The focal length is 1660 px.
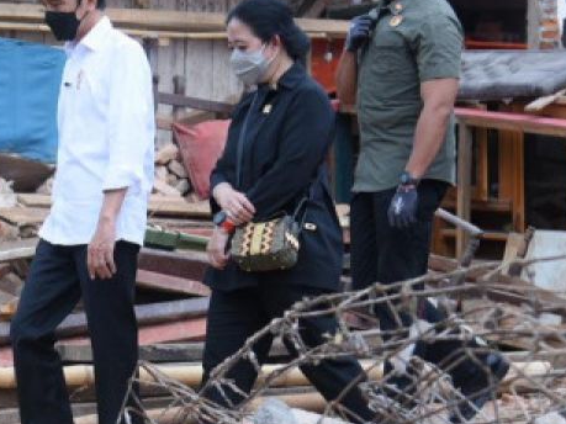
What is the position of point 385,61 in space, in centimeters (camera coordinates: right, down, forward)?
(40, -60, 664)

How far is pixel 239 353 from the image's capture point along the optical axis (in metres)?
4.40

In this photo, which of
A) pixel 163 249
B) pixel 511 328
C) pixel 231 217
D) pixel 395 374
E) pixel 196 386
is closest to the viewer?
pixel 511 328

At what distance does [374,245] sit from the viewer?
6684 millimetres

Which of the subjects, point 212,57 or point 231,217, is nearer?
point 231,217

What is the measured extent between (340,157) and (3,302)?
4.10m

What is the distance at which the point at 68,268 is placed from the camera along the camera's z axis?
6170 millimetres

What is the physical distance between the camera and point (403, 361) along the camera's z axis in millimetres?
4141

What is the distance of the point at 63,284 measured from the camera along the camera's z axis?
6157mm

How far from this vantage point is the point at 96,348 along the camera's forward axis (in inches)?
241

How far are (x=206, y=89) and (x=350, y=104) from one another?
6.05 metres

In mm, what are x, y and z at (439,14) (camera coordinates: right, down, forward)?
(602, -766, 6519)

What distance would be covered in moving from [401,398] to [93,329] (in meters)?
1.83

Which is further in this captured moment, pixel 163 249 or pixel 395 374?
pixel 163 249

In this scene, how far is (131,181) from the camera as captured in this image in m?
5.96

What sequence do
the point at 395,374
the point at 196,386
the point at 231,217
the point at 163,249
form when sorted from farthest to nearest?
the point at 163,249 > the point at 196,386 > the point at 231,217 > the point at 395,374

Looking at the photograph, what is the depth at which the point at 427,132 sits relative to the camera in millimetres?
6410

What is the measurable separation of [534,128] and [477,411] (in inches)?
277

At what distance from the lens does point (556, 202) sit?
12039mm

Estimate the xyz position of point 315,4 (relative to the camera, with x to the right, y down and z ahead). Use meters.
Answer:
(0.26, -1.68, 13.54)

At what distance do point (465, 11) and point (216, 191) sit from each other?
13.8 metres

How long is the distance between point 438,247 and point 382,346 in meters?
8.53

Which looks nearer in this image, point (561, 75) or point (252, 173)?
point (252, 173)
